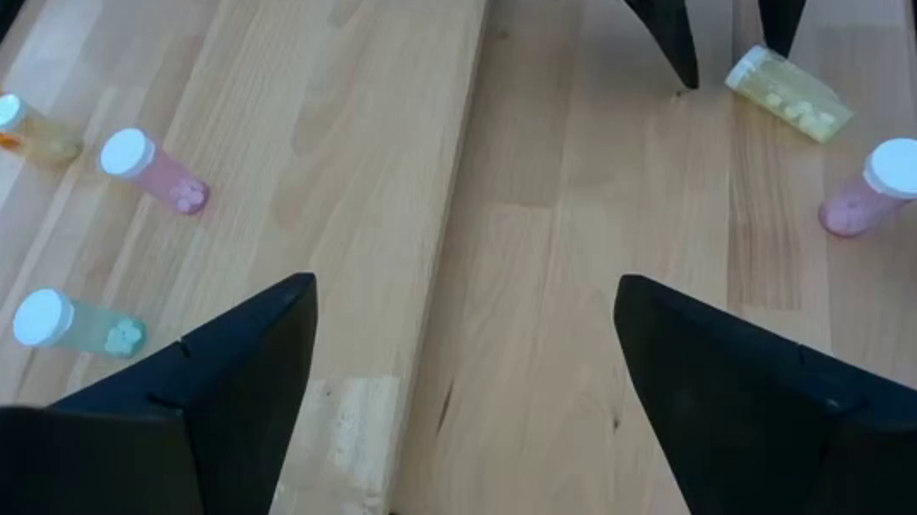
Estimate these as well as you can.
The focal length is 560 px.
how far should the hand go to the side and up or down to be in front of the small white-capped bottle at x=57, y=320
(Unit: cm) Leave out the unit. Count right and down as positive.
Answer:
(-17.7, 7.9)
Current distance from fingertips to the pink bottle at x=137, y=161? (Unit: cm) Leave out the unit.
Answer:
23.5
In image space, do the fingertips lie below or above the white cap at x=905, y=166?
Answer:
below
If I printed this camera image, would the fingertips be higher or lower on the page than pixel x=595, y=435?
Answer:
higher
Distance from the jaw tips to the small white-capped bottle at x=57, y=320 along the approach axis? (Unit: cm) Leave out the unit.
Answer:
12.6
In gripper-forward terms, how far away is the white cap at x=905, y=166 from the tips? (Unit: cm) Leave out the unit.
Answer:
13.4
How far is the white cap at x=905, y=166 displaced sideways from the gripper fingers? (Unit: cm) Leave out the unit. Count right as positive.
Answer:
20.3
